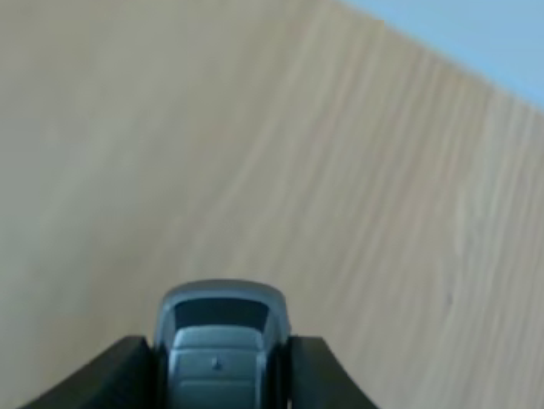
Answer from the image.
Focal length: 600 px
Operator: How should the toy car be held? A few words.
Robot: Gently, by its sides.
Operator: What is the depth value of the small grey car @ 218,385 (centimetres)?
Robot: Depth: 11 cm.
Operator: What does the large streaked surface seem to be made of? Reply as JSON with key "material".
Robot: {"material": "wood"}
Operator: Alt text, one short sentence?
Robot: A small grey toy car sits between black gripper fingers above a pale wood-grain surface.
